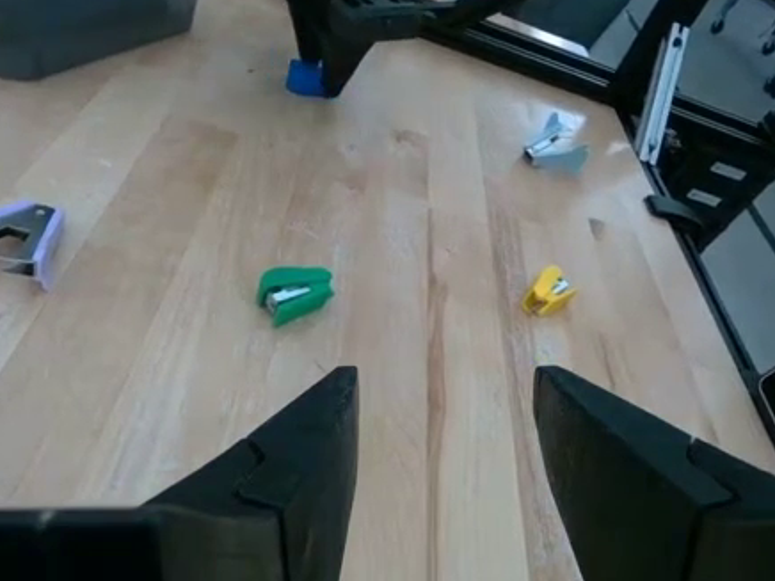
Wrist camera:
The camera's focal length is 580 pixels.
Distance from the claw tips to the purple staple remover is estimated at 25.2 cm.
Measured sideways from the fingers, the position of the grey bin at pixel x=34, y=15 is 22.6 cm to the left.
The along-axis distance from the fingertips to the grey bin works out to 27.9 cm.
